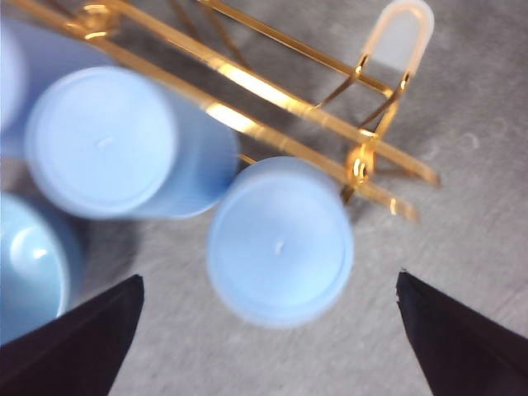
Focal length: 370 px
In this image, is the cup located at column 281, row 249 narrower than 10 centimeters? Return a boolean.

True

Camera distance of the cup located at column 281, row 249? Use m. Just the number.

0.140

